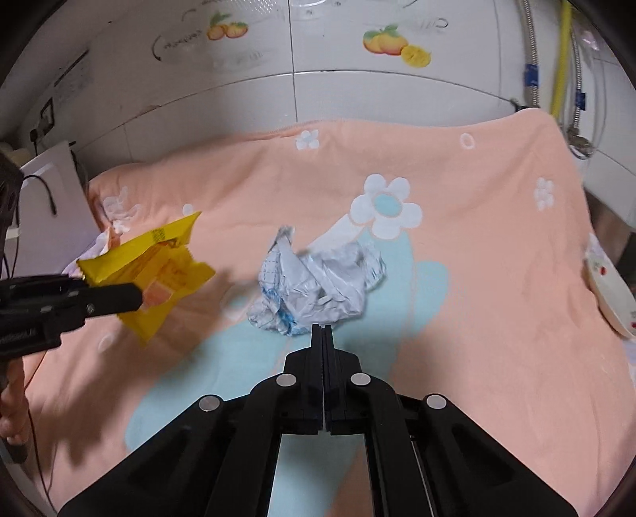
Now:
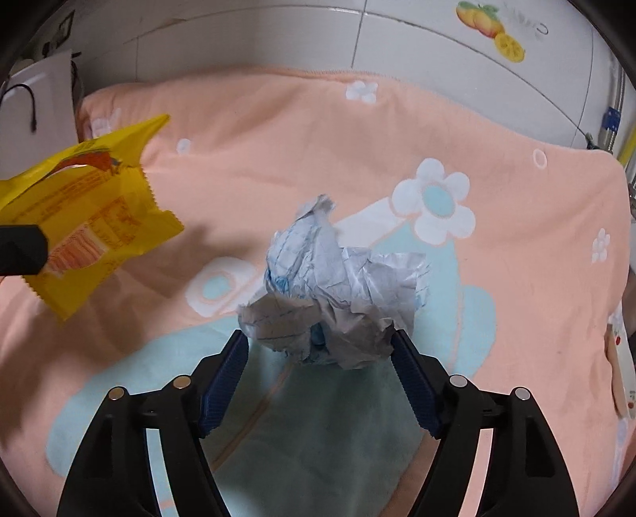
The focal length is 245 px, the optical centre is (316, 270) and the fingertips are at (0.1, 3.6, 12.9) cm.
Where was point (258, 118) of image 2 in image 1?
[239, 179]
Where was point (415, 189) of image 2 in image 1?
[366, 201]
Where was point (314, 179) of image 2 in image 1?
[289, 215]
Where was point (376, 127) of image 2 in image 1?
[325, 164]
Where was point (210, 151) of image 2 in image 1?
[209, 210]
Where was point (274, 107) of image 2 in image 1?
[247, 168]
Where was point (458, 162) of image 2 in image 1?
[396, 170]
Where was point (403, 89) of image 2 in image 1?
[338, 128]
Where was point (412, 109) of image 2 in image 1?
[348, 142]
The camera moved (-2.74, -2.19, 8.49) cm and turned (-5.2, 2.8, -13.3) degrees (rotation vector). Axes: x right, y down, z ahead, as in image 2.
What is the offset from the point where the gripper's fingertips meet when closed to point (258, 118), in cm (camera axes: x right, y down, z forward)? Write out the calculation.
Match in image 1: (239, 179)
Lens distortion: too large to triangulate
Estimated depth ≈ 22.2 cm
Right of the camera ≈ -6.3 cm
Down from the camera ≈ -16.5 cm
From the fingertips = (right, down, depth) - fingertips = (-6.3, -16.5, 22.2) - (0.1, 3.6, 12.9) = (-6.4, -20.1, 9.3) cm
Is that point where the fingertips would close? no
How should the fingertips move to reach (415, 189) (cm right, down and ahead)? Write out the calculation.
Match in image 1: (366, 201)
Lens distortion: too large to triangulate
Estimated depth ≈ 23.5 cm
Right of the camera ≈ 10.4 cm
Down from the camera ≈ -8.6 cm
From the fingertips = (right, down, depth) - fingertips = (10.4, -8.6, 23.5) - (0.1, 3.6, 12.9) = (10.3, -12.2, 10.6) cm
Is that point where the fingertips would close? no
